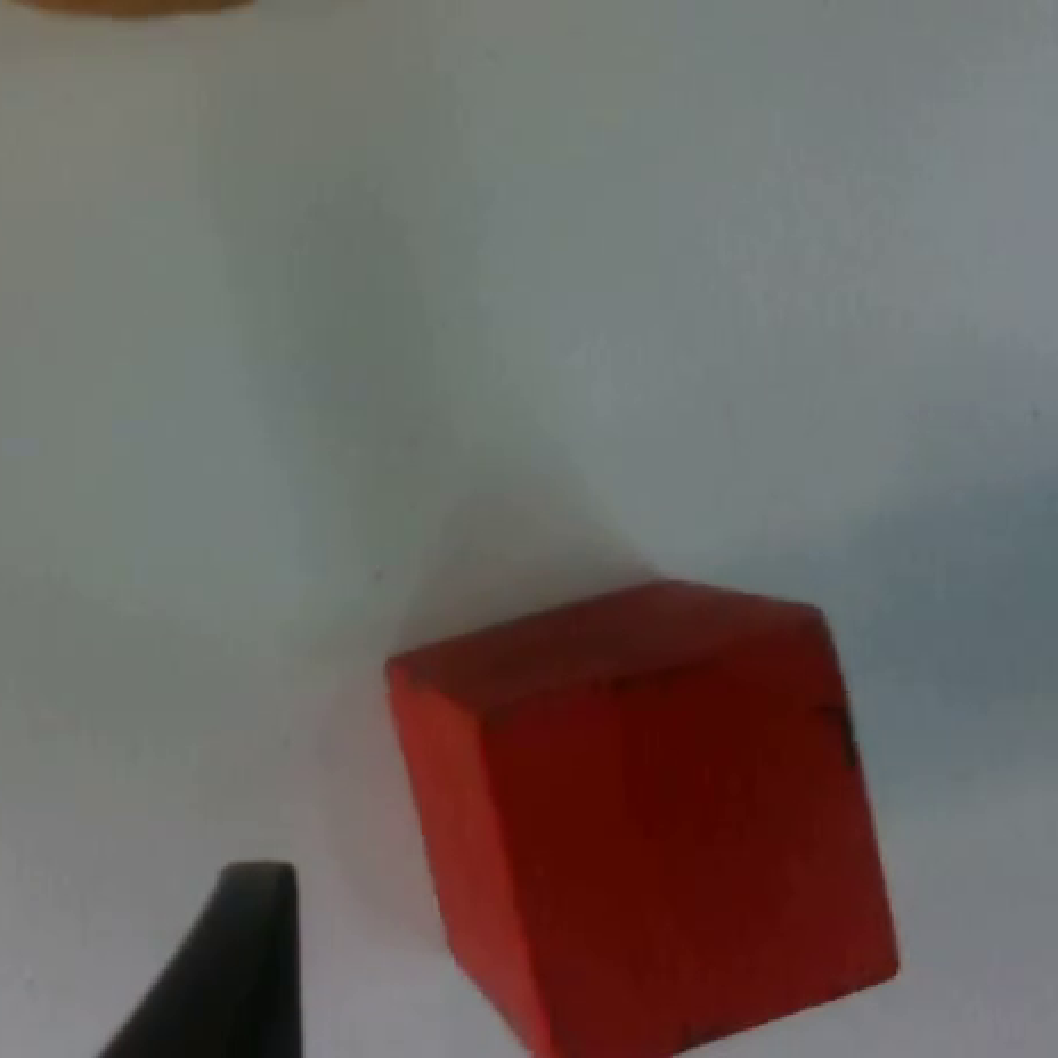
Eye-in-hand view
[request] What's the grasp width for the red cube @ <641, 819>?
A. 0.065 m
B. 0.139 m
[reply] A
